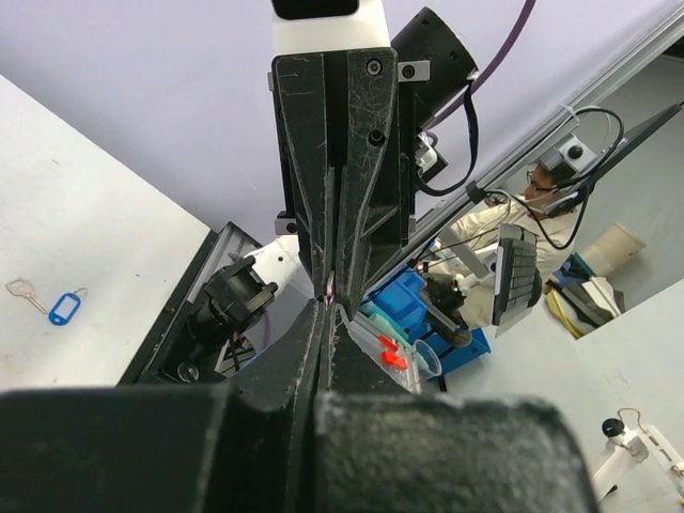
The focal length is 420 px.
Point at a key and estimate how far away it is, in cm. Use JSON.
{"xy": [19, 288], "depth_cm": 47.2}
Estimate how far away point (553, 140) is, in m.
0.707
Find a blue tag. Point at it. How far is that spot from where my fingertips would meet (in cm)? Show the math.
Where the fingertips would meet: pixel (325, 309), depth ≈ 14.9 cm
Blue tag: pixel (70, 301), depth ≈ 50.3 cm
Forward = object depth − fingertip depth = 50.3 − 14.9 = 35.4 cm
Right of the fingertips ≈ -32.1 cm
Down from the fingertips ≈ 3.2 cm
Total distance = √(forward² + right² + down²) = √(35.4² + (-32.1)² + 3.2²) = 47.9 cm
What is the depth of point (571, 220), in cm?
62.4
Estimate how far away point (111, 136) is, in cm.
76.7
